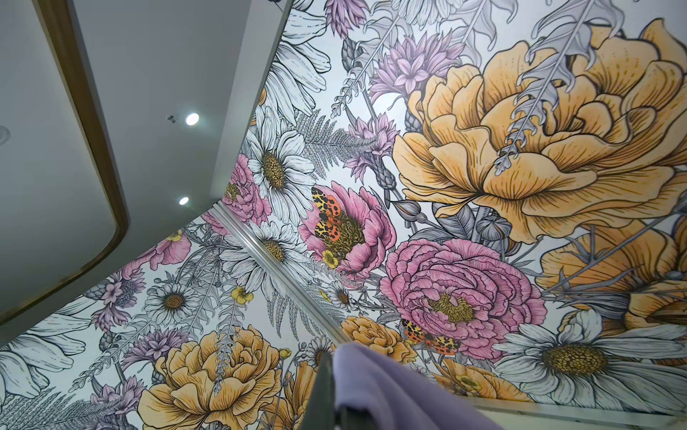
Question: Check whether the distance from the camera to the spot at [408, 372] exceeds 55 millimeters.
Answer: Yep

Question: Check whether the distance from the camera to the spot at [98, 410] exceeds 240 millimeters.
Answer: Yep

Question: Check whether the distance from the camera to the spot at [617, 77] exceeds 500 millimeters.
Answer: Nope

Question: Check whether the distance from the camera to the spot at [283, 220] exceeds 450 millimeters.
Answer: Yep

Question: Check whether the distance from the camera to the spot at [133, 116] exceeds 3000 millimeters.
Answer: Nope

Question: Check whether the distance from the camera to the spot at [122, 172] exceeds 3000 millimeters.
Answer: Nope

